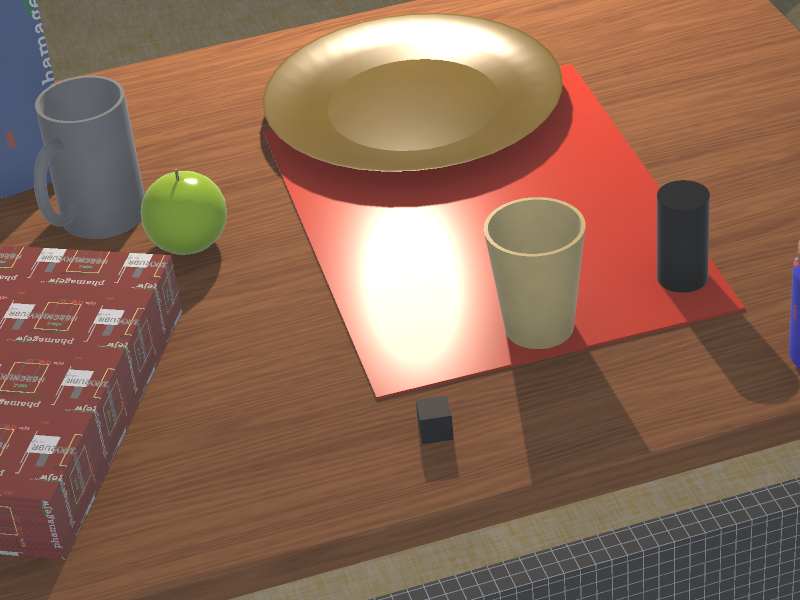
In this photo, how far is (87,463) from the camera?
4.353ft

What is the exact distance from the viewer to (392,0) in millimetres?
3121

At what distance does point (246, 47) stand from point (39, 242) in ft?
1.099

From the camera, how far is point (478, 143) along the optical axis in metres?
1.638

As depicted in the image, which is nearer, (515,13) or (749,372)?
(749,372)

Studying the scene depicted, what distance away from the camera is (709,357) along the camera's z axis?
141.2cm

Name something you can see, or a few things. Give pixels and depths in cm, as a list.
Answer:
- cylinder (683,236): 143.9 cm
- plate (412,92): 172.7 cm

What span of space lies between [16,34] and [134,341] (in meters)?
0.326

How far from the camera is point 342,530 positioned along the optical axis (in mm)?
1300

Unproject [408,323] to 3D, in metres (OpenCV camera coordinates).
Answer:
(0.006, 0.018, 1.469)

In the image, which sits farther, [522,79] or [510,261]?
[522,79]

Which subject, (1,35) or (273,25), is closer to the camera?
(1,35)

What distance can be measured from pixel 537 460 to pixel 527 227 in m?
0.190

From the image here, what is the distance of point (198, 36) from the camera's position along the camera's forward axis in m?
3.080

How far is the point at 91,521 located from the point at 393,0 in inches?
75.34

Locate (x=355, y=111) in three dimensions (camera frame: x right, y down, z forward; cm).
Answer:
(-3.9, -16.6, 170.9)

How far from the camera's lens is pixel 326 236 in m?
1.568

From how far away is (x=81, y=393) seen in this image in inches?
53.13
